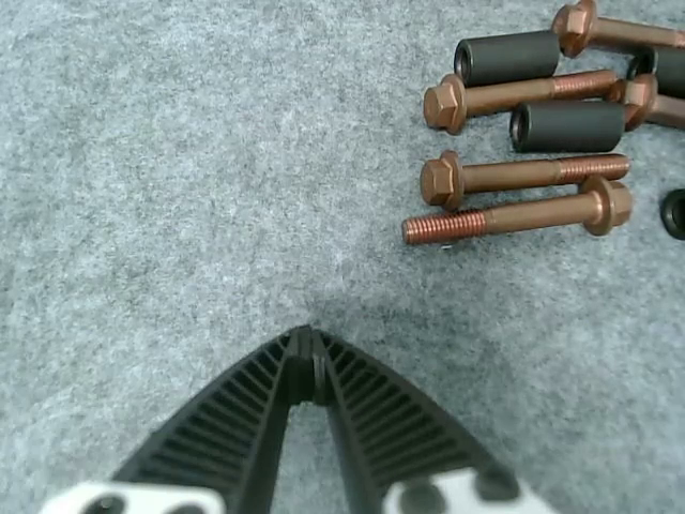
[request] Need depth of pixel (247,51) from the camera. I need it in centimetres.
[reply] Its depth is about 19.2 cm.
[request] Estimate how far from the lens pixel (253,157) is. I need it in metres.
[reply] Looks like 0.178 m.
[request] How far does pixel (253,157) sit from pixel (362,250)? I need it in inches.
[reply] I'd say 2.1 in.
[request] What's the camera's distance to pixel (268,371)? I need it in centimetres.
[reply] That's 11.5 cm.
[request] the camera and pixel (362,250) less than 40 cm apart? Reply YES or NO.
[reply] YES
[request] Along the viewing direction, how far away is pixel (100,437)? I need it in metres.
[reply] About 0.148 m.
